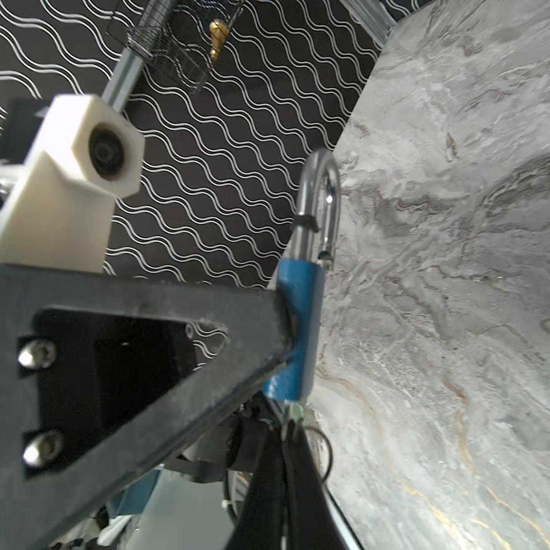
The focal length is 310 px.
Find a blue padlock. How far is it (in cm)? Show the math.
Position in the image: (304, 268)
Edge pixels: (282, 401), (324, 149)
Apparent size = √((324 − 282)² + (401 − 149)²) = 255 px
Actual size ≈ 6.8 cm
Depth = focal length × actual size / apparent size = 310 × 6.8 / 255 = 8.3 cm
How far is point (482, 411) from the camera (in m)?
0.26
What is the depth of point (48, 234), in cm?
11.7
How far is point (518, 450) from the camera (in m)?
0.23
